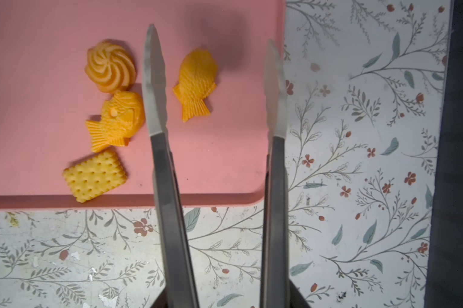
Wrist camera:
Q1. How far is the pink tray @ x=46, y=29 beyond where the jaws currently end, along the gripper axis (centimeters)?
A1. around 14.5 cm

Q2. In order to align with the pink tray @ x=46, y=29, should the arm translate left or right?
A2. left

